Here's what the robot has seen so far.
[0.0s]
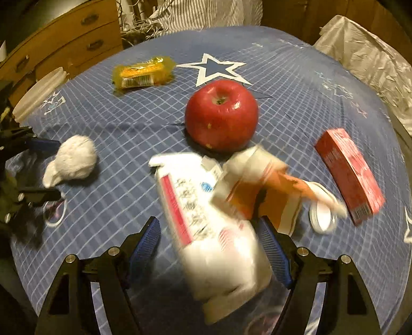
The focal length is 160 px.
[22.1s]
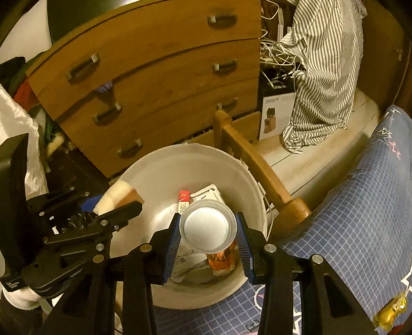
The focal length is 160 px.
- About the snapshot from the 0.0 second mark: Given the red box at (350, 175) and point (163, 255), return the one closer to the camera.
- Point (163, 255).
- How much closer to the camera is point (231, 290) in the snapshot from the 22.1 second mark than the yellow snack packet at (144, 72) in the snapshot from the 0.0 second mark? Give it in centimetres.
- 7.5 cm.
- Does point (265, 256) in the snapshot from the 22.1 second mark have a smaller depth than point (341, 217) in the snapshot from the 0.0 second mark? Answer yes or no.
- Yes.
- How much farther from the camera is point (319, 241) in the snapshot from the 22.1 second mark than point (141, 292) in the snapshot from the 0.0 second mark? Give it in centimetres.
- 8.5 cm.
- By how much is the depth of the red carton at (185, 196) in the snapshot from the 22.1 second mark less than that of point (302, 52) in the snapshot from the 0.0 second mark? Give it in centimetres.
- 13.5 cm.
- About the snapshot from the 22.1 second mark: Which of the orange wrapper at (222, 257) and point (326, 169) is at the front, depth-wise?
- The orange wrapper at (222, 257).
